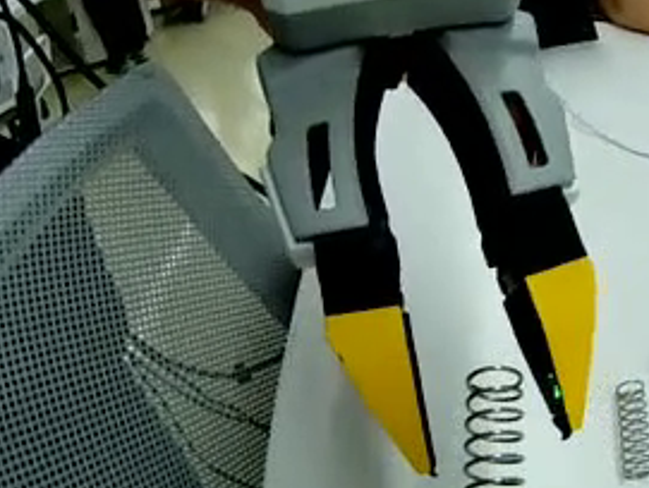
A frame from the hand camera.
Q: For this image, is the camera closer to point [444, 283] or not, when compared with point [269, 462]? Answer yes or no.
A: No
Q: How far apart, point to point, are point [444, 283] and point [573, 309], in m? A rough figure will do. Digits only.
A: 0.18
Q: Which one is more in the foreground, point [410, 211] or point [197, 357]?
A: point [197, 357]
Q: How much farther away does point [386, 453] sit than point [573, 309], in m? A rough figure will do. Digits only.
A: 0.11
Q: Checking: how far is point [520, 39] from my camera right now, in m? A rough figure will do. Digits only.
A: 0.14
